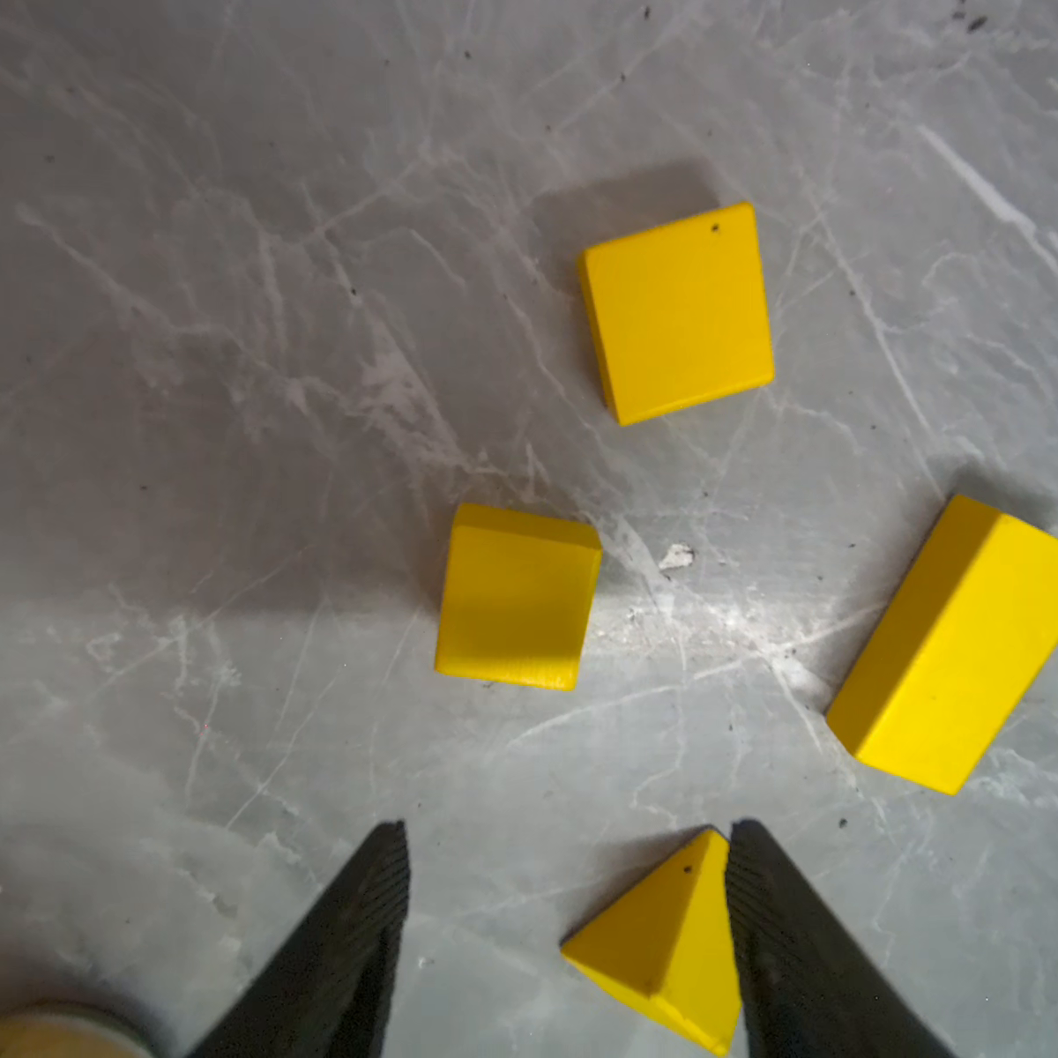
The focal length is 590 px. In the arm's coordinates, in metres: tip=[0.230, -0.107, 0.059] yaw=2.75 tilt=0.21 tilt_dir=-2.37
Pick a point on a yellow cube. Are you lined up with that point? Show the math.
Yellow cube: at (675, 295)
Spot straight below the gripper: (546, 685)
Offset right in the picture: about 0.022 m
Offset up in the picture: about 0.082 m
Picture right, in the arm's axes = (cos(yaw), sin(yaw)) = (cos(2.75), sin(2.75)) = (-0.924, 0.382)
Picture up, in the arm's axes = (-sin(yaw), cos(yaw)) = (-0.382, -0.924)
Move = offset right * picture right + offset up * picture up = 0.022 * (-0.924, 0.382) + 0.082 * (-0.382, -0.924) = (-0.052, -0.067) m
Target = tip + move = (0.230, -0.107) + (-0.052, -0.067) = (0.178, -0.174) m
Length of the move = sqrt((-0.052)^2 + (-0.067)^2) = 0.085 m
Lined up (within 0.02 m)? 0.085 >= 0.02, so no
